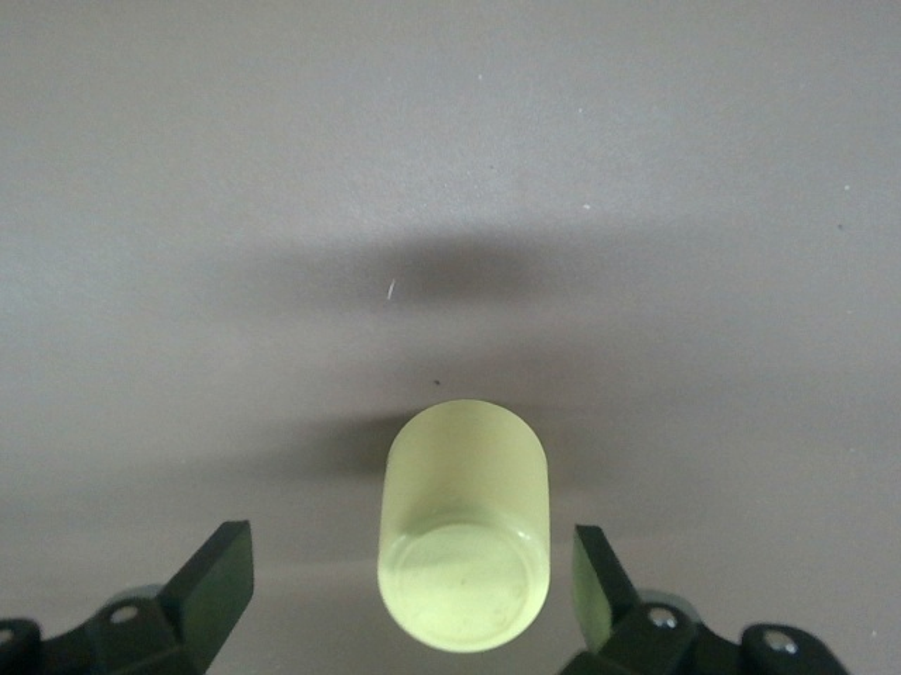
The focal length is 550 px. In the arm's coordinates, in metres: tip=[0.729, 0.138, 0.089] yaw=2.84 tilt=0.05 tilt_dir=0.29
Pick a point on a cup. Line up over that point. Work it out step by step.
Cup: pixel (463, 528)
Going straight down, the gripper lands at: (420, 524)
Error right in the image: about 0.014 m
Error up in the image: about 0.000 m
Image right, in the arm's axes = (cos(yaw), sin(yaw)) = (cos(2.84), sin(2.84)) = (-0.955, 0.297)
Image up, in the arm's axes = (-sin(yaw), cos(yaw)) = (-0.297, -0.955)
Move = error right * image right + error up * image up = 0.014 * (-0.955, 0.297) + 0.000 * (-0.297, -0.955) = (-0.013, 0.004) m
New position = tip + move = (0.729, 0.138) + (-0.013, 0.004) = (0.716, 0.142) m
Distance to move = sqrt((-0.013)^2 + 0.004^2) = 0.014 m
Lined up already (within 0.02 m)? 0.014 < 0.02, so yes
